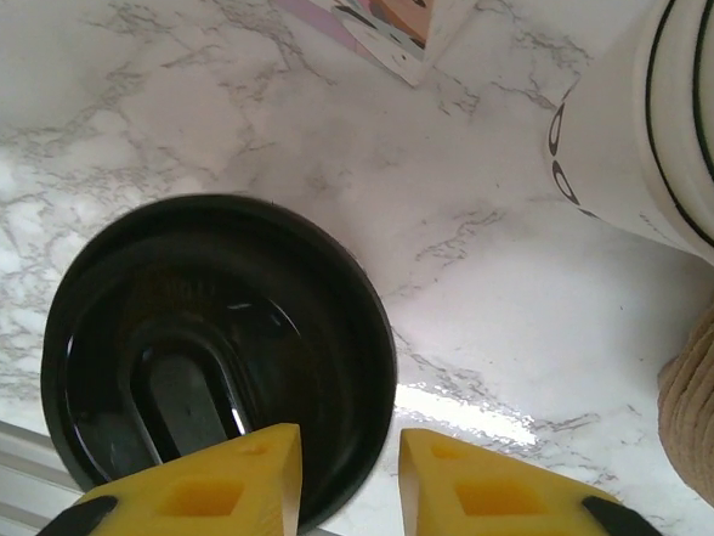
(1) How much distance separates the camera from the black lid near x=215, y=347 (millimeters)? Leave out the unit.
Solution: 100
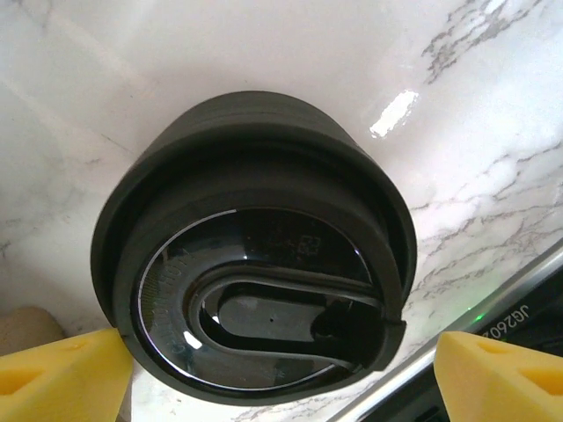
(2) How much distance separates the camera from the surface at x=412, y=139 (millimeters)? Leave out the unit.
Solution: 128
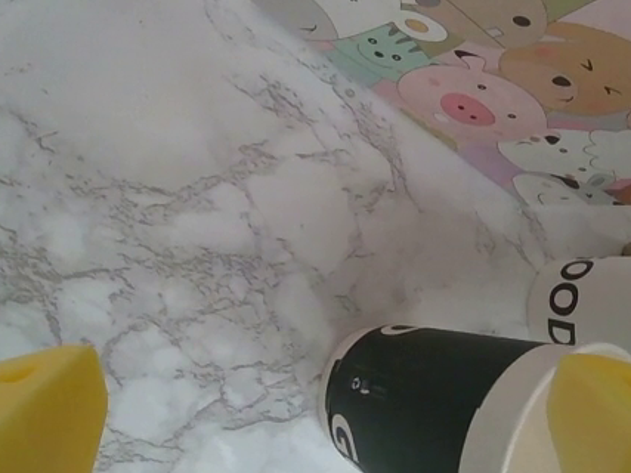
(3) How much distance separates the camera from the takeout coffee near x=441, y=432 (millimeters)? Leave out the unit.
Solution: 188
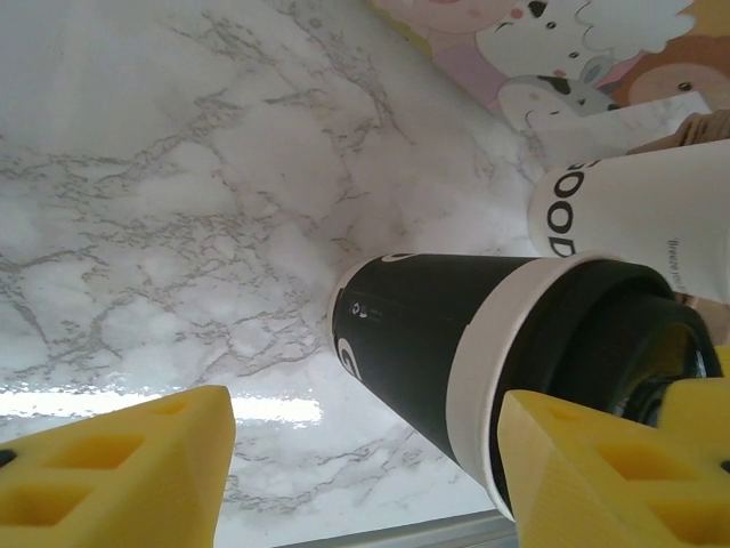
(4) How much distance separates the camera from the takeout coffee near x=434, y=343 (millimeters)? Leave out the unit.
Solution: 138
